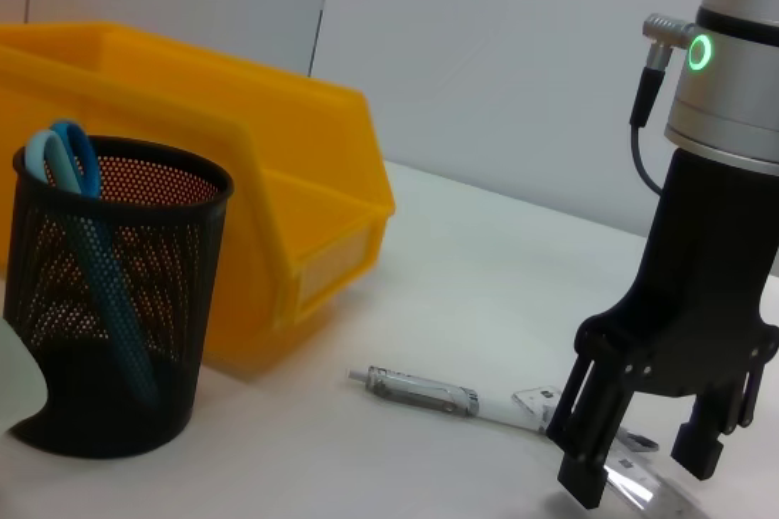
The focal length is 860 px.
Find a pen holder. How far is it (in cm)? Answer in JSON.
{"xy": [114, 270], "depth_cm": 30.9}
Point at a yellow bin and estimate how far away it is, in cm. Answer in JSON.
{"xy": [293, 138], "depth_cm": 50.9}
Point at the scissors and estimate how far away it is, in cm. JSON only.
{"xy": [63, 145], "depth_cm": 33.2}
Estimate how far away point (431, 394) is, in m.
0.414
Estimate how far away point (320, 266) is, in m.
0.423
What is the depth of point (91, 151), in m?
0.357
